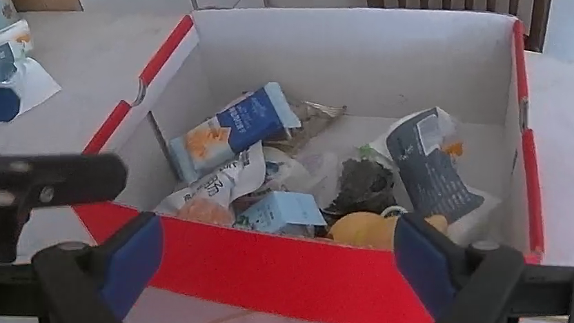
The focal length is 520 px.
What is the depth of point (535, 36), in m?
1.045
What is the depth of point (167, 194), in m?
0.419
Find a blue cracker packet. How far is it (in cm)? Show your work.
Location: (263, 114)
Endpoints: (173, 162), (288, 103)
Size in pixels = sqrt((288 - 173)^2 + (162 - 103)^2) = 129 px
Real size: about 10.2 cm
Distance from the camera = focal length * real size / size in pixels = 520 * 10.2 / 129 = 41.1 cm
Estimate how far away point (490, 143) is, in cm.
40.6
